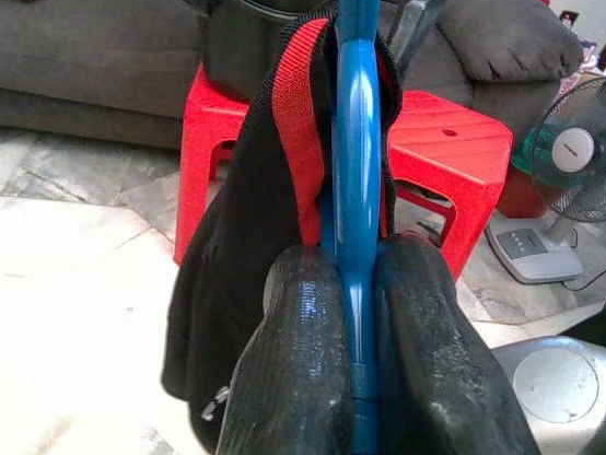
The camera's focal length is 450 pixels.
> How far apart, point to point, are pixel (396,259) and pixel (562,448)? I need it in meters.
0.300 m
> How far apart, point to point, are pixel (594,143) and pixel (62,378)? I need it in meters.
1.251 m
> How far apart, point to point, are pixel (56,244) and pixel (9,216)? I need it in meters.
0.150 m
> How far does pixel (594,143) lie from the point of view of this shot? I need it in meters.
1.005 m
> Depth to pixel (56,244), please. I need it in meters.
1.056 m
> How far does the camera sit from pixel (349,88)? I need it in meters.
0.086 m
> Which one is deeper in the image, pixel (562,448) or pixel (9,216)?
pixel (9,216)
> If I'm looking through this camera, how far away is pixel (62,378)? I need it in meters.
0.859 m
